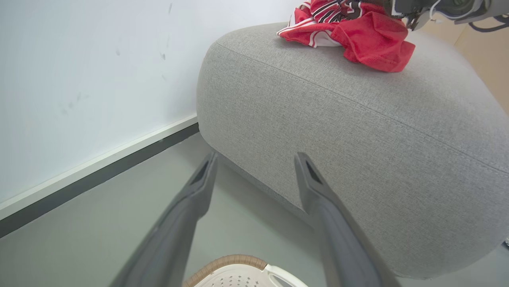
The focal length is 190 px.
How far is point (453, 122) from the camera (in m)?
0.216
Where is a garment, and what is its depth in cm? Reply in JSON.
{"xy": [350, 24], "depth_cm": 26.5}
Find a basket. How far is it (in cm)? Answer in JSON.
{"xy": [237, 270], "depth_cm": 24.8}
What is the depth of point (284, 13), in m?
0.650
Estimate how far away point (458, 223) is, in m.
0.209
